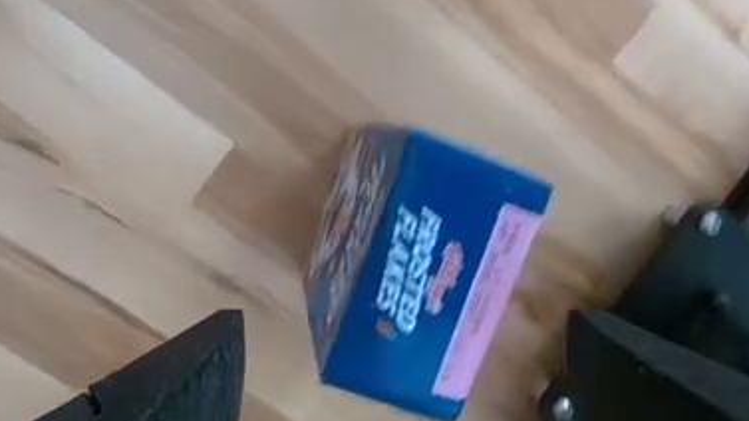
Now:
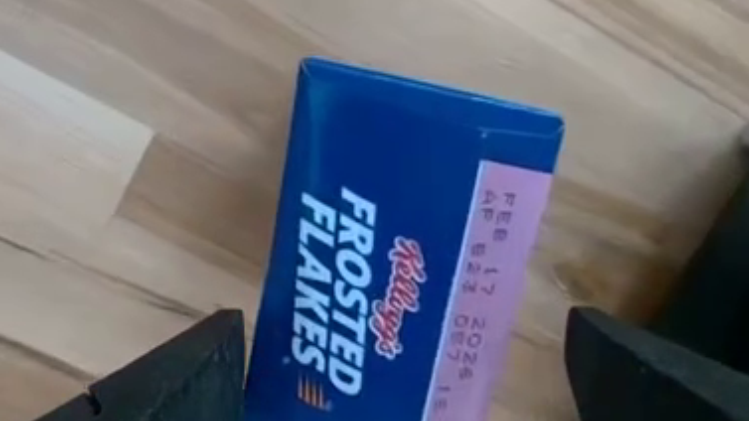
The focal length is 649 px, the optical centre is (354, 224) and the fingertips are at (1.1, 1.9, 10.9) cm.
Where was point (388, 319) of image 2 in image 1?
[437, 289]
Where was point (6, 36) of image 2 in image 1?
[136, 56]
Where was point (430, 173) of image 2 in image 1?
[472, 205]
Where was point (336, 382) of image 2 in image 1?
[400, 323]
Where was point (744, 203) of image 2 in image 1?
[658, 264]
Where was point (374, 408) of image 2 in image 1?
[419, 342]
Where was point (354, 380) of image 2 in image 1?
[411, 323]
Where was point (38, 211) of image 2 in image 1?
[133, 192]
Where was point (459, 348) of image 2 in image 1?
[474, 314]
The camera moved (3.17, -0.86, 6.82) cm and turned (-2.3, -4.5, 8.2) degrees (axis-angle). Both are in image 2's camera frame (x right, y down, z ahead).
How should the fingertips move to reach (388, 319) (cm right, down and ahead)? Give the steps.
Match in image 1: (437, 289)
Lens distortion: small
Without the rotation = (437, 289) rotated by (2.3, 4.5, -8.2) degrees = (496, 247)
Parallax in x = 496 - 388 = 108 px
Pixels from centre = 496 - 354 = 142 px
Depth = (focal length * move right - pixels from centre * move ahead) / parallax = (649 * 3.17 - 142 * 6.82) / 108 = (2057.33 - 968.44) / 108 = 1088.89 / 108 = 10.1 cm
Right of the camera = (x - centre x) * depth / focal length = (388 - 354) * 10.1 / 649 = 0.5 cm
Down from the camera = (y - centre y) * depth / focal length = (319 - 224) * 10.1 / 649 = 1.5 cm
From the fingertips = (right, down, depth) - fingertips = (0.5, 1.5, 10.1) - (1.1, 1.9, 10.9) = (-0.6, -0.4, -0.8) cm
If I closed now, would that point be between the fingertips? yes
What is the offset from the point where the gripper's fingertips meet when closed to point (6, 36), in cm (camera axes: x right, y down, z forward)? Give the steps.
Match in image 1: (136, 56)
Lens distortion: small
Without the rotation = (136, 56) rotated by (2.3, 4.5, -8.2) degrees = (166, 61)
Parallax in x = 166 - 6 = 160 px
Pixels from centre = 166 - 354 = -188 px
Depth = (focal length * move right - pixels from centre * move ahead) / parallax = (649 * 3.17 - (-188) * 6.82) / 160 = (2057.33 - (-1282.16)) / 160 = 3339.49 / 160 = 20.9 cm
Right of the camera = (x - centre x) * depth / focal length = (6 - 354) * 20.9 / 649 = -11.2 cm
Down from the camera = (y - centre y) * depth / focal length = (36 - 224) * 20.9 / 649 = -6.1 cm
From the fingertips = (right, down, depth) - fingertips = (-11.2, -6.1, 20.9) - (1.1, 1.9, 10.9) = (-12.3, -8.0, 10.0) cm
If I closed now, would that point be between the fingertips? no
